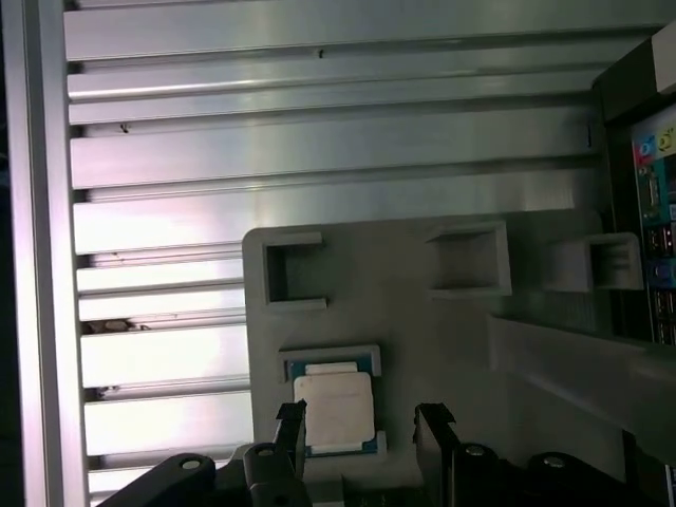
the surface at (667, 207) camera distance: 219 mm
the surface at (293, 208) camera distance: 251 mm
the surface at (37, 132) camera distance: 251 mm
the surface at (153, 139) camera distance: 251 mm
the surface at (607, 349) camera distance: 140 mm
the surface at (121, 360) camera distance: 246 mm
